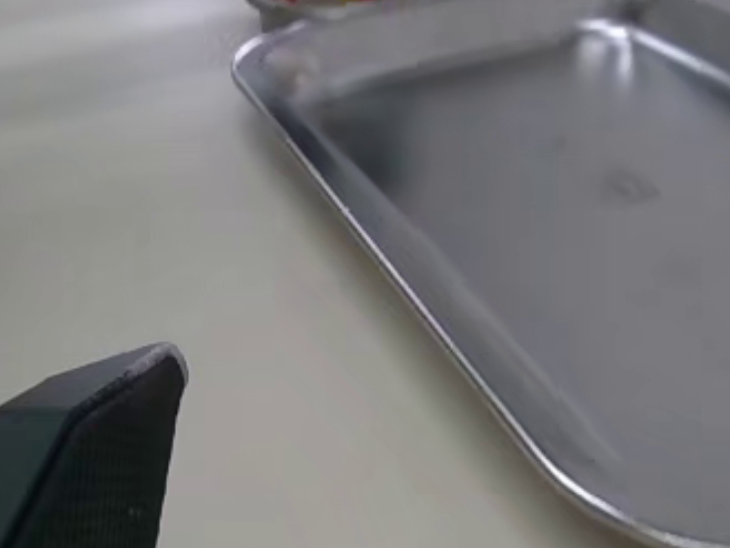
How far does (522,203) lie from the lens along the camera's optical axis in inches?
11.53

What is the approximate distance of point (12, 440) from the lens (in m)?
0.07

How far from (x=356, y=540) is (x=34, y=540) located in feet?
0.42

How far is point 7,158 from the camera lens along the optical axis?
0.36 m

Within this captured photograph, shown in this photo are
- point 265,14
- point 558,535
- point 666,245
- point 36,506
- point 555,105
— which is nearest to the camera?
point 36,506

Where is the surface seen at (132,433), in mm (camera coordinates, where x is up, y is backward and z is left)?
(-16, -85, 23)

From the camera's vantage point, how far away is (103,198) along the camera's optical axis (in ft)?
1.07

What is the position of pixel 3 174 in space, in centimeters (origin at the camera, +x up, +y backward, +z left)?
(3.9, -35.1, 14.3)

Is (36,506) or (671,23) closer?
(36,506)

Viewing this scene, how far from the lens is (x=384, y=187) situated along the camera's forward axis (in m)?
0.31

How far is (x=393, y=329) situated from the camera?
0.24 m

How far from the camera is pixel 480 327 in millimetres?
220

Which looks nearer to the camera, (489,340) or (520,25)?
(489,340)

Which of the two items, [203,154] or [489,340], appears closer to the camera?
[489,340]

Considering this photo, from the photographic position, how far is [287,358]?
0.24 metres

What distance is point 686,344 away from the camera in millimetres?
224

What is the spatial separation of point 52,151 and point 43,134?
0.02 m

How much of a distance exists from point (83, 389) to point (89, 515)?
0.01 m

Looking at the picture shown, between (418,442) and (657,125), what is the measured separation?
18.6cm

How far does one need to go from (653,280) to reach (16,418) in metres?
0.21

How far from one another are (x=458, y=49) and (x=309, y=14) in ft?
0.23

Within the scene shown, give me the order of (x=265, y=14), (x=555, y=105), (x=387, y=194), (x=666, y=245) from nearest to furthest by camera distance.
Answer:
(x=666, y=245), (x=387, y=194), (x=555, y=105), (x=265, y=14)

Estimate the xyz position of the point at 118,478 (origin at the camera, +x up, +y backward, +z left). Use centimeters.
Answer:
(-1.9, -8.1, 2.3)
